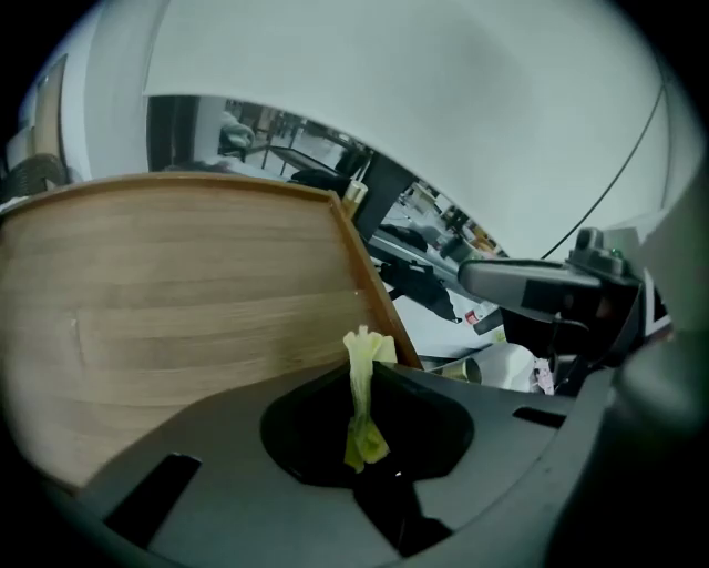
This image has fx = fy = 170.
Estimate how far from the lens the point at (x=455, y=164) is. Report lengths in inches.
about 13.8in
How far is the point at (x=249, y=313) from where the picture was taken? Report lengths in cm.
about 10.5cm
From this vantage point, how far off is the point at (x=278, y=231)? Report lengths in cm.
about 15.6cm
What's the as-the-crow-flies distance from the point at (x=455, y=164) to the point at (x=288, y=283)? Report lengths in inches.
about 19.4in
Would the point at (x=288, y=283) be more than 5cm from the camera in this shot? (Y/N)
Y
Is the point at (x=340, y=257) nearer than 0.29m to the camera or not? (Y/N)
Y
